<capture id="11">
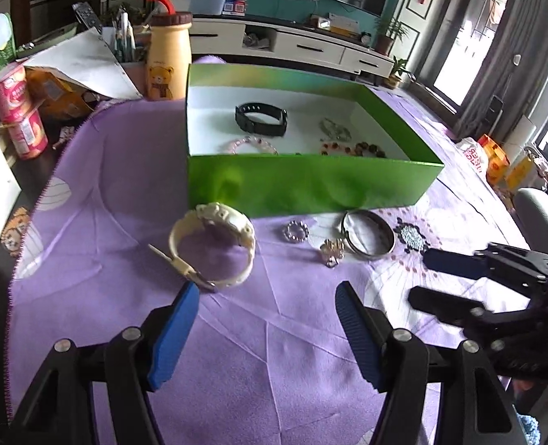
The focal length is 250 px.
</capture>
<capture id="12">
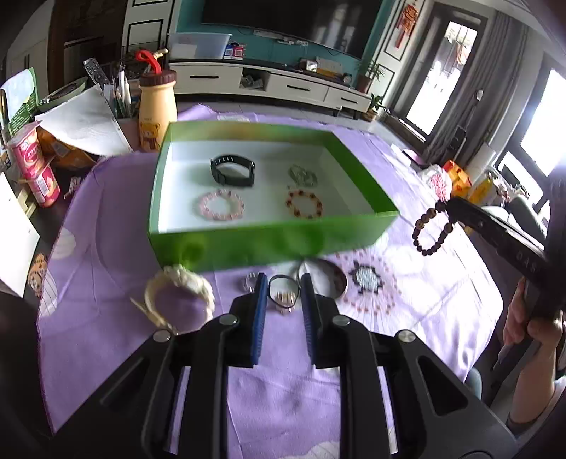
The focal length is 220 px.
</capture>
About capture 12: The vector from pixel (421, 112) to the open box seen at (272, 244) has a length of 320.8 centimeters.
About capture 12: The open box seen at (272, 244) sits 20.3 centimeters from the camera.
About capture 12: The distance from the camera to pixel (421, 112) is 226.0 centimeters.
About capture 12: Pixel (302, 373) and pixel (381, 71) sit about 290.4 centimeters from each other.
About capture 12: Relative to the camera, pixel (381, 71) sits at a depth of 194.2 centimeters.
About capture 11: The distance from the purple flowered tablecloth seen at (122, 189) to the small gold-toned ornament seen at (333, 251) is 20.6 centimeters.
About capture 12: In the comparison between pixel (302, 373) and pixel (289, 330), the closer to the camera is pixel (302, 373).
